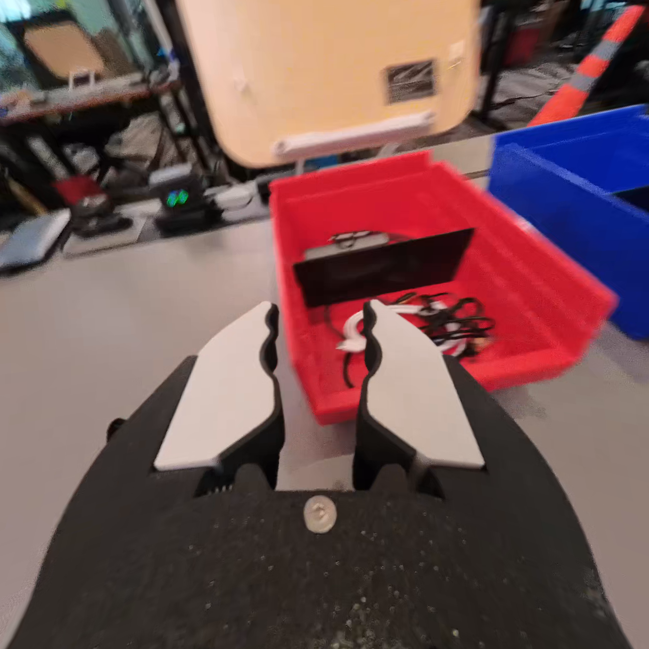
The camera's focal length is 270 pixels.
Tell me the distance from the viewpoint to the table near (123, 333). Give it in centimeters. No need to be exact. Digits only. 35
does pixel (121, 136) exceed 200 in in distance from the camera No.
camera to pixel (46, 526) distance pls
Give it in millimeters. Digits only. 220
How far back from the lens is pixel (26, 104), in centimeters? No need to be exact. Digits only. 175
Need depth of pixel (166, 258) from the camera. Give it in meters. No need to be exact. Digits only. 0.45
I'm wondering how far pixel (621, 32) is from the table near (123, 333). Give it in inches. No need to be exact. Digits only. 90
